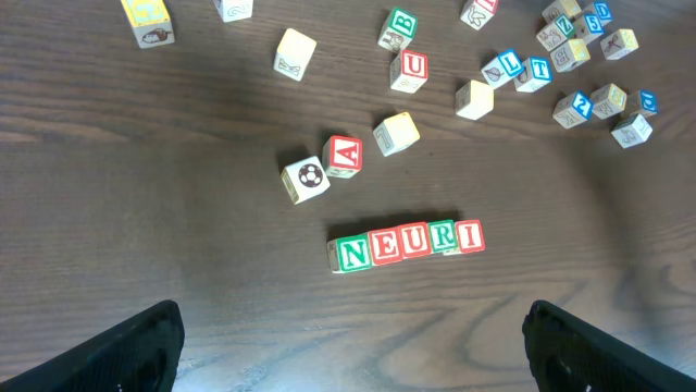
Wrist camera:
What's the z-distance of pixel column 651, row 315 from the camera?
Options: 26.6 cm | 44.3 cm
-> 44.3 cm
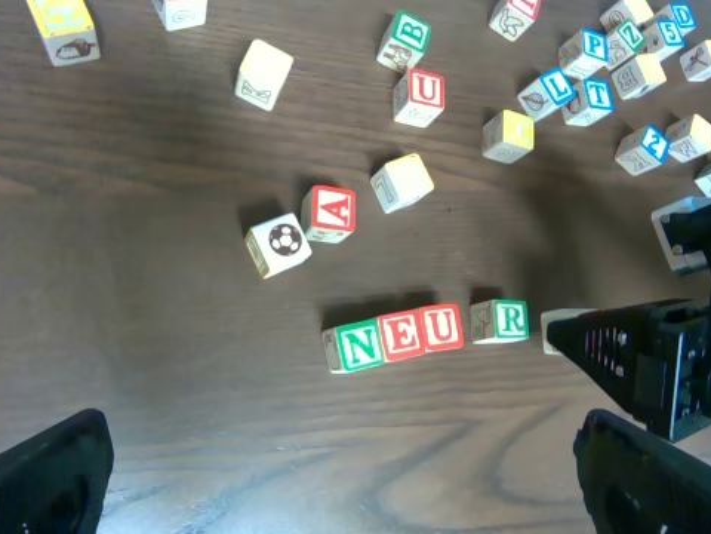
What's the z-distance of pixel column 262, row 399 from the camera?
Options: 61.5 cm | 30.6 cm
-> 30.6 cm
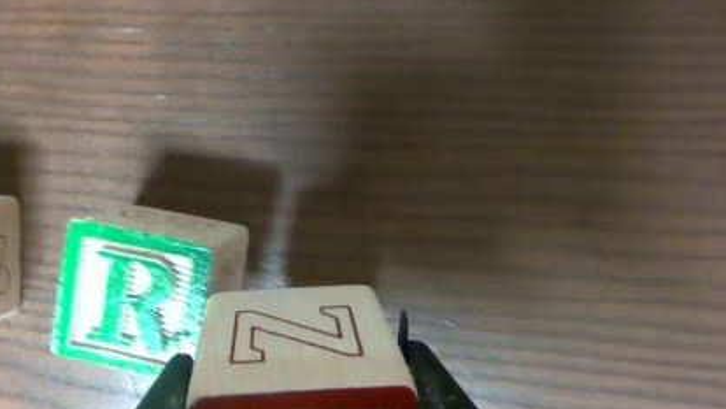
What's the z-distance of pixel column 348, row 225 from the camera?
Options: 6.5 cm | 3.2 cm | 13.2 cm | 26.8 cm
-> 13.2 cm
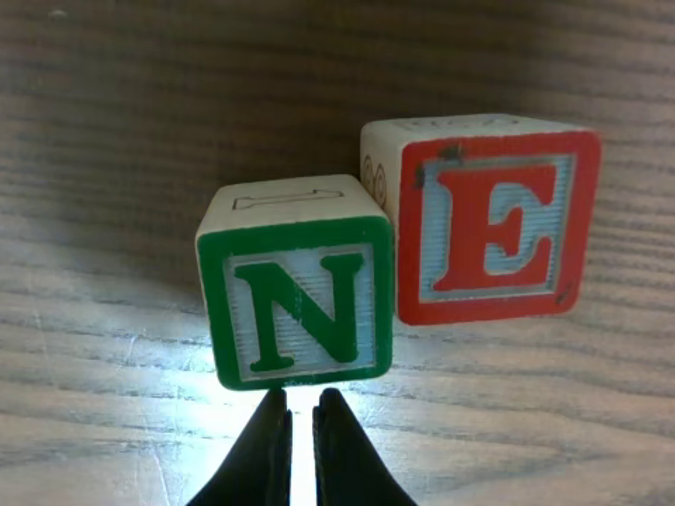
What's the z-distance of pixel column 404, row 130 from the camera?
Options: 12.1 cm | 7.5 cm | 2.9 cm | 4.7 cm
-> 7.5 cm
